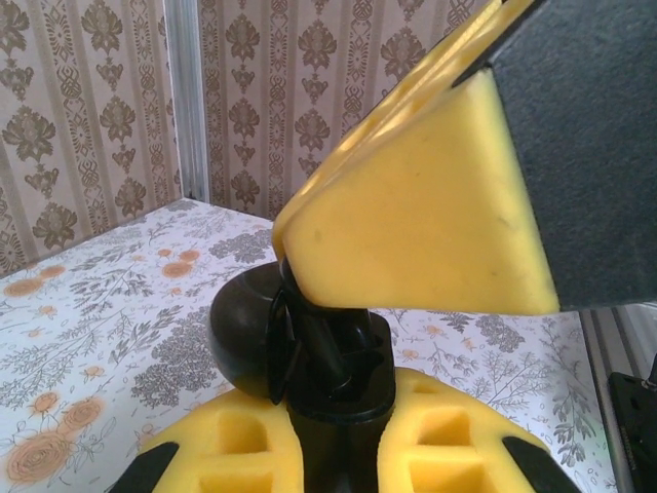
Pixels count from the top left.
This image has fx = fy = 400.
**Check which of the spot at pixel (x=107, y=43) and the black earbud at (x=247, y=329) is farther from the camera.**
the spot at pixel (x=107, y=43)

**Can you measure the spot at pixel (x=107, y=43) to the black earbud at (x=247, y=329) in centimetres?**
70.8 cm

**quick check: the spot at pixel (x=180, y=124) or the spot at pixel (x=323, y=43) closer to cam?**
the spot at pixel (x=323, y=43)

